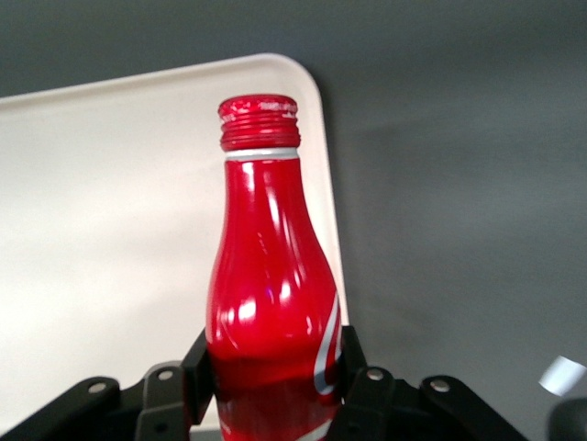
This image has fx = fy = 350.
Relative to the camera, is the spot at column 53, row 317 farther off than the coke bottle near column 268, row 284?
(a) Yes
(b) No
a
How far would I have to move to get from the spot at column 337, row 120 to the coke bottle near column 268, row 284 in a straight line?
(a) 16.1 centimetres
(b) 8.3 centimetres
a
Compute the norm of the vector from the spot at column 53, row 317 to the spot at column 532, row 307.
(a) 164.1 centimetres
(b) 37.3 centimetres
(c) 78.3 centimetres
b
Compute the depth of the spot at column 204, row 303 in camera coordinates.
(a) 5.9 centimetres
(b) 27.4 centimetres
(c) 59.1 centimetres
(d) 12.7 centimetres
b
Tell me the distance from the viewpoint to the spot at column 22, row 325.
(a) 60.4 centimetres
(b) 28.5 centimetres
b
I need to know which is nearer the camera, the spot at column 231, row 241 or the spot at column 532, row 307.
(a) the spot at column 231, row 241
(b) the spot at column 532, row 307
a
